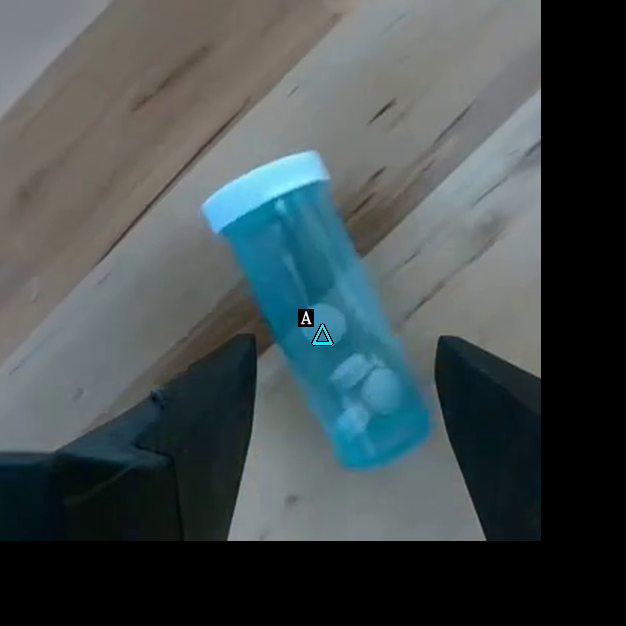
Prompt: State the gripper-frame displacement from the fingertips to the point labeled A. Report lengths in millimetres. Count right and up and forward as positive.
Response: (-8, 9, -4)

